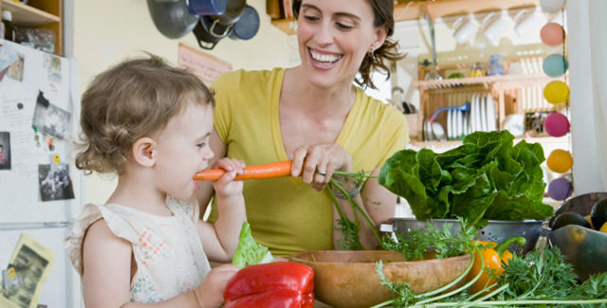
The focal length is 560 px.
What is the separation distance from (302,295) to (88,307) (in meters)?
0.39

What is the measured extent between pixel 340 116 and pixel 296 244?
1.20ft

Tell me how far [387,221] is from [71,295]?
5.89ft

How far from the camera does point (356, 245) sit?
3.51 feet

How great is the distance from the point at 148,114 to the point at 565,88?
181 centimetres

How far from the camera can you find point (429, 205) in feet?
2.95

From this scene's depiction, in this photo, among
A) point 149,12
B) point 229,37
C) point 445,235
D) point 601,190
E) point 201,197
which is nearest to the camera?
point 445,235

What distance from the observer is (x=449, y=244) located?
73cm

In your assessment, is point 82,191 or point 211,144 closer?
point 211,144

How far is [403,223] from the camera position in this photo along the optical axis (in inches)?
37.4

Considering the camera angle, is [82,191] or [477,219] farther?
[82,191]

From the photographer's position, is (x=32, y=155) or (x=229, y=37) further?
(x=229, y=37)

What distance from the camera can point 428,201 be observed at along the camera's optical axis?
0.89 m

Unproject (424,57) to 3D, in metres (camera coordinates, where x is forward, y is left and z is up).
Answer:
(4.79, -1.04, 0.83)

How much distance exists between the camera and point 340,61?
4.49ft

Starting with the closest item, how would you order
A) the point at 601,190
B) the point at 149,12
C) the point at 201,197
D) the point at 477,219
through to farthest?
the point at 477,219 < the point at 201,197 < the point at 601,190 < the point at 149,12

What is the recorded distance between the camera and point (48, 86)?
2.44 metres

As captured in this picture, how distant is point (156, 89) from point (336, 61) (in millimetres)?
523

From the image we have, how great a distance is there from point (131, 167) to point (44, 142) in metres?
1.62

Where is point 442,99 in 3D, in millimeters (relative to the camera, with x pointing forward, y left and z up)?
(4664, -1159, 459)

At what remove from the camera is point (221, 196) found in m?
1.15

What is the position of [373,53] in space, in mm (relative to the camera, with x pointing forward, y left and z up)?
(1590, -198, 286)

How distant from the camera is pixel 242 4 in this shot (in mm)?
3629
